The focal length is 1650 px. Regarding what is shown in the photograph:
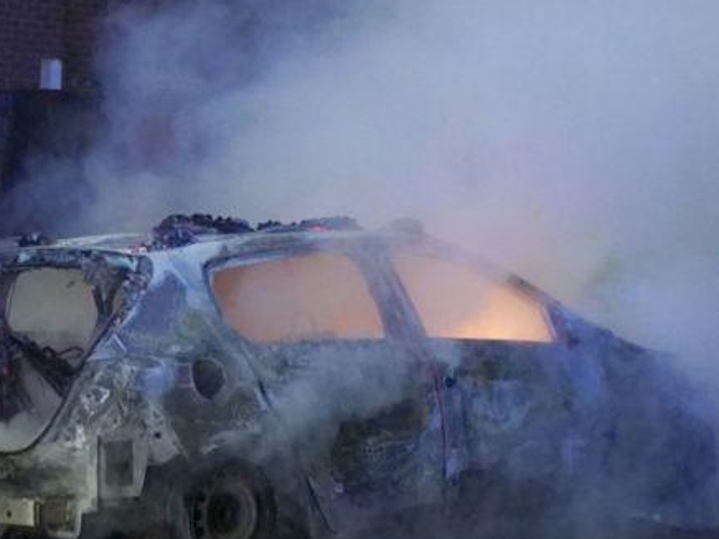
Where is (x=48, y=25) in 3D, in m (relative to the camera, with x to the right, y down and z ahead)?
(-2.60, -2.04, 13.83)

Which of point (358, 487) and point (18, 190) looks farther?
point (18, 190)

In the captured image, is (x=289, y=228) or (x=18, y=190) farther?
(x=18, y=190)

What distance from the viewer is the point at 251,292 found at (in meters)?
6.60

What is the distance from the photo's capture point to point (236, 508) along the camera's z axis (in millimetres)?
6151

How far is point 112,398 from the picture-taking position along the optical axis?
5.88 meters

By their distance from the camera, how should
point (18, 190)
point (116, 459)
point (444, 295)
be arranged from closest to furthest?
point (116, 459) → point (444, 295) → point (18, 190)

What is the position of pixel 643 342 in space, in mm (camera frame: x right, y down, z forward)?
(1384, 353, 7997)

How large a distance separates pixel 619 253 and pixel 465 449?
103 inches

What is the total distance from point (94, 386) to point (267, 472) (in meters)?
0.73

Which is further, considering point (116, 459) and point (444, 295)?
point (444, 295)

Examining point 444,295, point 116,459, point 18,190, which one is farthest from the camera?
point 18,190

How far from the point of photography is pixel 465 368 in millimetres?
6652

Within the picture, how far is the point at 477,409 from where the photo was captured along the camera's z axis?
21.8 ft

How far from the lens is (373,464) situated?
633 cm

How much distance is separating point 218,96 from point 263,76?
317 millimetres

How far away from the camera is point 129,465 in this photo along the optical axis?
19.2 ft

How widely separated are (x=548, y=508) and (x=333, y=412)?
119cm

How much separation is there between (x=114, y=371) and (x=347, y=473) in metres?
0.98

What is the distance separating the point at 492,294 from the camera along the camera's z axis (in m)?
7.14

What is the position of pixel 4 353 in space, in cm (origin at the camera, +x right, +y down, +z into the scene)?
(-142, 34, 667)

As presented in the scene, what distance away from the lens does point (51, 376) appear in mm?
6632

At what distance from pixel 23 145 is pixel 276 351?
4.42 meters
